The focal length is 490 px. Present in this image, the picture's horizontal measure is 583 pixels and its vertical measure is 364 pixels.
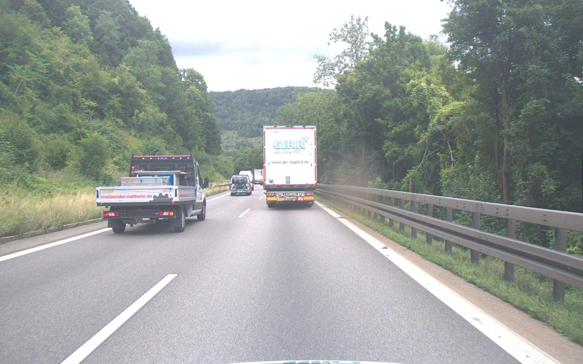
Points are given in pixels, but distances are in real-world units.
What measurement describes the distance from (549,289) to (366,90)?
28.1 m

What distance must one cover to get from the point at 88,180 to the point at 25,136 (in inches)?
681

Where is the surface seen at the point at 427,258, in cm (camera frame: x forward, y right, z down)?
(962, 259, 149)

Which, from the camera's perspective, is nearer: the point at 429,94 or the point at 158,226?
the point at 158,226

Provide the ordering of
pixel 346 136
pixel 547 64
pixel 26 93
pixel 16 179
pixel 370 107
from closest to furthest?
1. pixel 547 64
2. pixel 16 179
3. pixel 370 107
4. pixel 346 136
5. pixel 26 93

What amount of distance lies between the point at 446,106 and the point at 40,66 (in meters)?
56.4

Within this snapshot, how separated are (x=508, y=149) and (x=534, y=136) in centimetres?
172

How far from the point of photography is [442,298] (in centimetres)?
639

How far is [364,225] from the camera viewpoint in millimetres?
16463

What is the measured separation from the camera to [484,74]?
1925 cm

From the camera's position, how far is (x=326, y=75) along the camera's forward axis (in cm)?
5277

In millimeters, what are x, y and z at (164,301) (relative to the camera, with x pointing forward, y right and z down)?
(6178, -1662, 1472)

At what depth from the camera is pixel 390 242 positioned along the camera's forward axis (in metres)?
11.9

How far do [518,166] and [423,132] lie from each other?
13.5m

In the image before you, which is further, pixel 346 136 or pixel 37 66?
pixel 37 66

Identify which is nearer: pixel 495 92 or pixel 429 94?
pixel 495 92

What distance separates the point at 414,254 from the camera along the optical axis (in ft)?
33.5

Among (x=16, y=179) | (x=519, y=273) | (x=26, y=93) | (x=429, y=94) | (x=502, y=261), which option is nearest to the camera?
(x=519, y=273)

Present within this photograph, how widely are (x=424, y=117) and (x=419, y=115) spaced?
2.42ft

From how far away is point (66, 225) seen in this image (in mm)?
15470

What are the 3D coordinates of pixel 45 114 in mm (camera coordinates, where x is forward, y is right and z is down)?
(65272, -33438, -8161)

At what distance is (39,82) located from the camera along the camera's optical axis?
78.0 metres

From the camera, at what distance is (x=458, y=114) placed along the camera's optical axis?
27305mm
